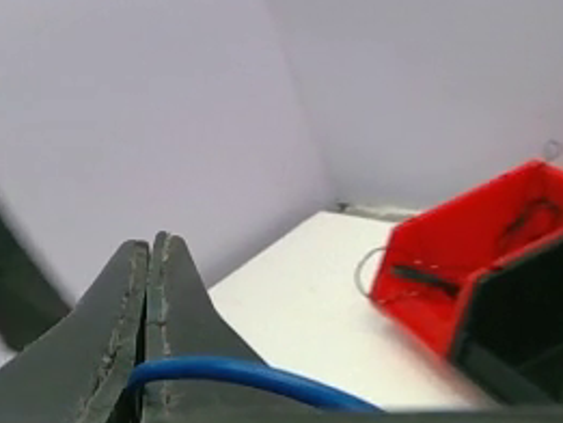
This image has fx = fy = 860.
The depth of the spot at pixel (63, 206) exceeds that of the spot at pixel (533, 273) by 0.20 m.
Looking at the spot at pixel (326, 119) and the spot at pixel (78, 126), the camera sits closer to the spot at pixel (78, 126).
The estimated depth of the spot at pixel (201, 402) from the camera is 0.08 m.
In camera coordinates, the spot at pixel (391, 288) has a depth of 0.71 m.
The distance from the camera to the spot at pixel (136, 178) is 0.86 m.
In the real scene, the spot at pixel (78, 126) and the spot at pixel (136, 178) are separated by 0.08 m, point to point.
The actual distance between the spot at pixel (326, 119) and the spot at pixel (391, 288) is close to 0.31 m.
